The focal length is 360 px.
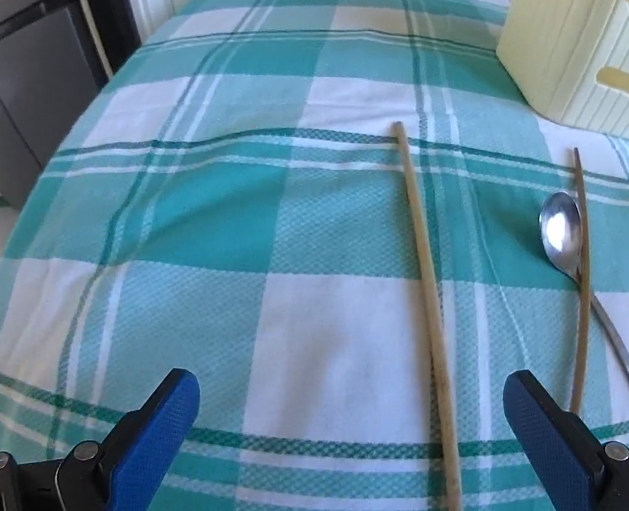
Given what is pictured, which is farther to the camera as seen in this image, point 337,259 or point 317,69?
point 317,69

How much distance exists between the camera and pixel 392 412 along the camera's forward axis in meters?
0.136

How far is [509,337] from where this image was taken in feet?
0.489

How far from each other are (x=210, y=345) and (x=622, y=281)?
0.230 meters

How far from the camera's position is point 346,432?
0.434ft

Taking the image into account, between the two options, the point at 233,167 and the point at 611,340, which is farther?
the point at 233,167

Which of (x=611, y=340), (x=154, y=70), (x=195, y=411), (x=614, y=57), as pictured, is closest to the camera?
(x=195, y=411)

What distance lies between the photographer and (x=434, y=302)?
0.513 feet

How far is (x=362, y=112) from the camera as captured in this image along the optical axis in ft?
0.755

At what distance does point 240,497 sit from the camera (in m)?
0.119

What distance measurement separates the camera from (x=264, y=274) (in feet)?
0.562

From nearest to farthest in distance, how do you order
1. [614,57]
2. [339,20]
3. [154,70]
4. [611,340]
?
[611,340], [614,57], [154,70], [339,20]

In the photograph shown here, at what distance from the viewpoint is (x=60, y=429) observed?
0.428 ft

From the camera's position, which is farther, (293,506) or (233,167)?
(233,167)

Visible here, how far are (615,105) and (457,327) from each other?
0.240 meters

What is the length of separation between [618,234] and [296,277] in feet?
0.678

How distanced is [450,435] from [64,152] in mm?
321

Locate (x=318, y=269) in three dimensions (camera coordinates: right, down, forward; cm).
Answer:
(0.2, 0.6, 17.2)

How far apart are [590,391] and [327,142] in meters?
0.203

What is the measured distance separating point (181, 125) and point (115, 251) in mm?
104

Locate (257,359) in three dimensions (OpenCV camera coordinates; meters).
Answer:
(-0.025, 0.044, 0.150)

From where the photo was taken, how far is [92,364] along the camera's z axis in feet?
0.487

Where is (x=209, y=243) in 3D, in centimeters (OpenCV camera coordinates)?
(-5.4, -0.6, 18.1)
